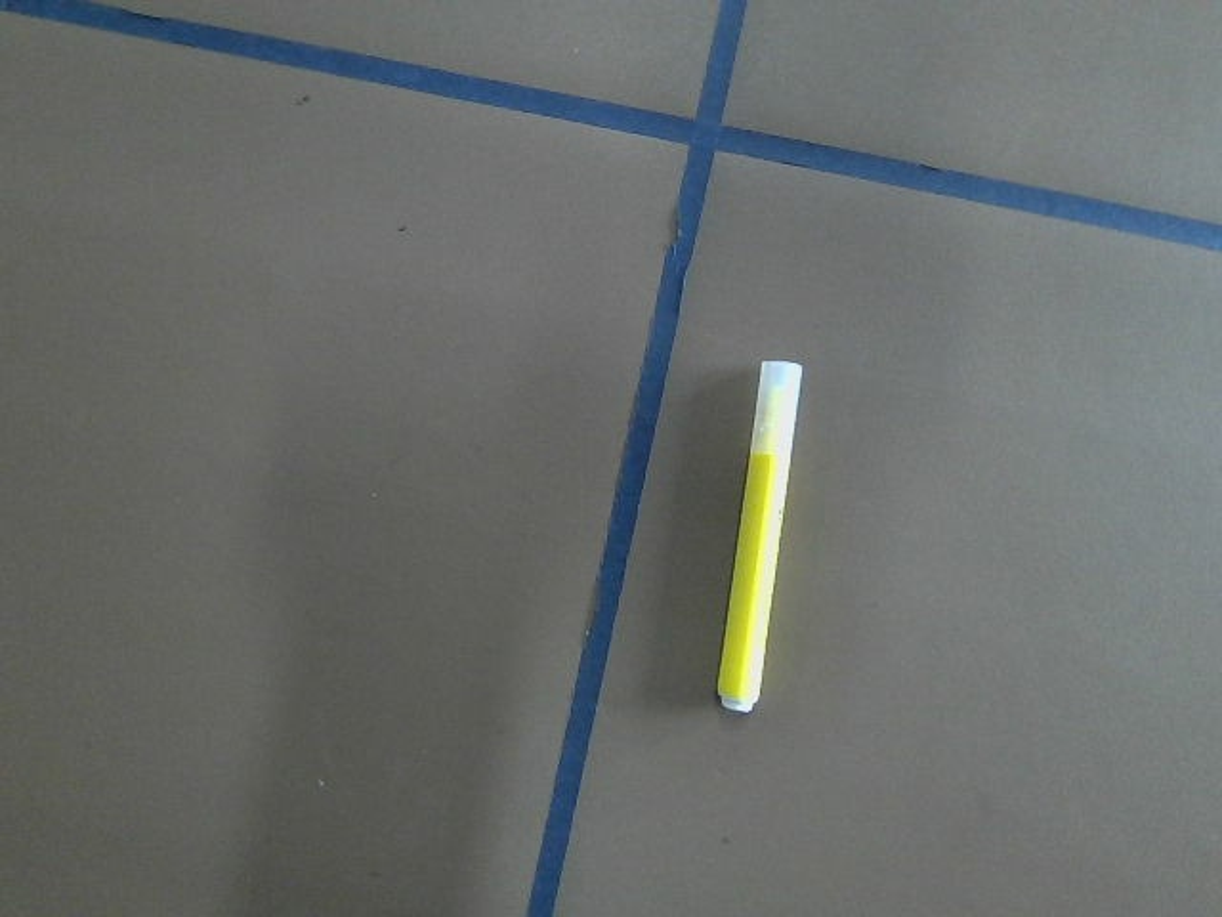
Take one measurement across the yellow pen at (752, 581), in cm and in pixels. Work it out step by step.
Actual span ≈ 13.3 cm
Edge pixels: (735, 711), (782, 361)
Span in the image = √((782 - 735)² + (711 - 361)²) = 353 px
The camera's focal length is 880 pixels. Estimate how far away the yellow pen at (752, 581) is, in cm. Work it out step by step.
Distance from the camera = focal length · actual span / span in the image = 880 · 13.3 / 353 = 33.2 cm
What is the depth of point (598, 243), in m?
0.347
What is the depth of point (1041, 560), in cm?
34.1
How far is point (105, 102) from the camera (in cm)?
35.2
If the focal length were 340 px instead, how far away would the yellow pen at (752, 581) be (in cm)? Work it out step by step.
Distance from the camera = focal length · actual span / span in the image = 340 · 13.3 / 353 = 12.8 cm
